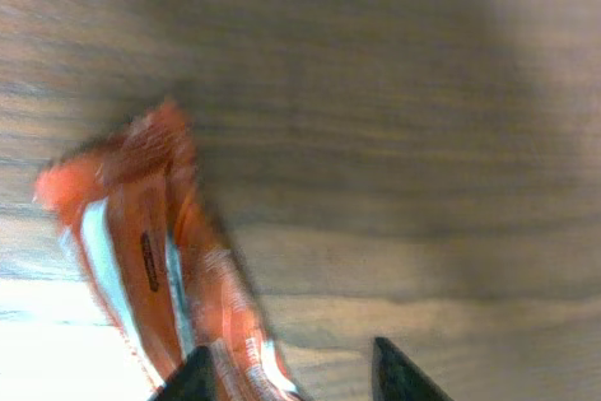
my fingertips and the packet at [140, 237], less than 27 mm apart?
No
